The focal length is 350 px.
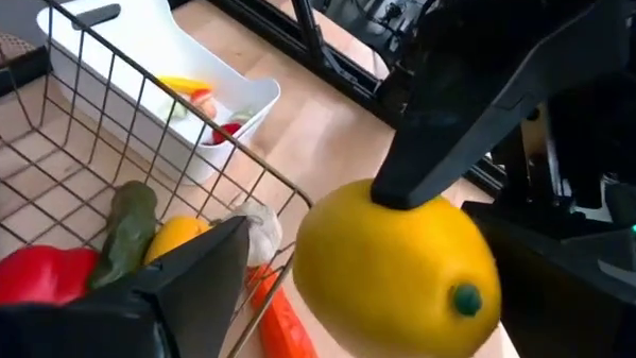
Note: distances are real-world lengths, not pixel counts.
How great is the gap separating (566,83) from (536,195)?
6.4cm

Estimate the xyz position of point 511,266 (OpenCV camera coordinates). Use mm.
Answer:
(48, 22, 84)

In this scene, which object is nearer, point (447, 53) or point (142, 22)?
point (447, 53)

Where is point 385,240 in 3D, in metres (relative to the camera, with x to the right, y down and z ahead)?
(0.016, 0.015, 0.083)

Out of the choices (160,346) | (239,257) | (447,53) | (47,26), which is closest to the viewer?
(160,346)

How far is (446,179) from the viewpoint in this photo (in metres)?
0.092

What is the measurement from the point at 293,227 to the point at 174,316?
0.339 m

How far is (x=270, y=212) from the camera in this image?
26.8 centimetres

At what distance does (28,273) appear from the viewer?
20.9 centimetres

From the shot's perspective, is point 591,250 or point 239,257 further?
point 591,250

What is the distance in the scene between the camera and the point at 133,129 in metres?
0.312

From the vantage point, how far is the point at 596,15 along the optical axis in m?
0.097

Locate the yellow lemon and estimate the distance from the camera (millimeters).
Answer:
(396, 268), 80 millimeters

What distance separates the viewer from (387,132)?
60.7 centimetres

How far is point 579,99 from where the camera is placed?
13.5 cm

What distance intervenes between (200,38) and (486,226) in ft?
1.721

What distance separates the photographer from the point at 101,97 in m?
0.305

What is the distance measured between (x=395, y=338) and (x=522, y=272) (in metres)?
0.034
